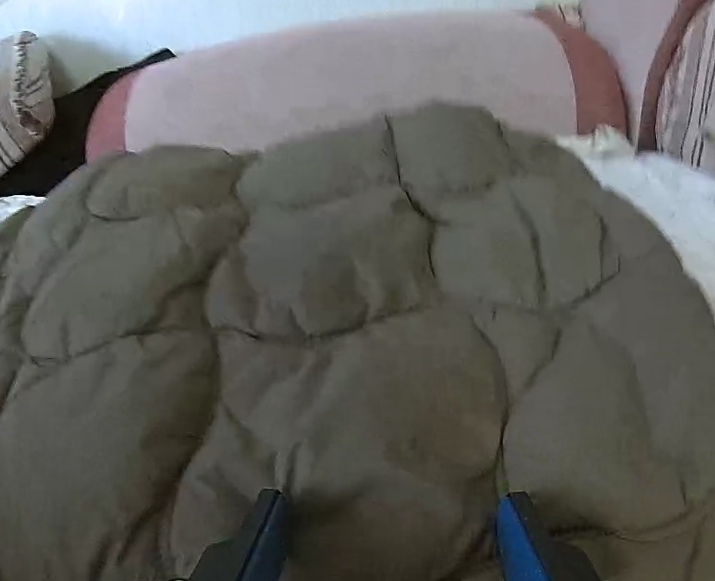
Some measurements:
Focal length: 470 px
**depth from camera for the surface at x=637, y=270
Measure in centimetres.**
18.3

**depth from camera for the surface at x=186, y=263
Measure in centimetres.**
20.2

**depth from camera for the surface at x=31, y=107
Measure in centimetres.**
57.9

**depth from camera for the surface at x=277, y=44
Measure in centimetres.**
60.7

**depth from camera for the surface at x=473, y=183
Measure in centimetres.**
24.8

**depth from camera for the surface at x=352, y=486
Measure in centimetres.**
12.0

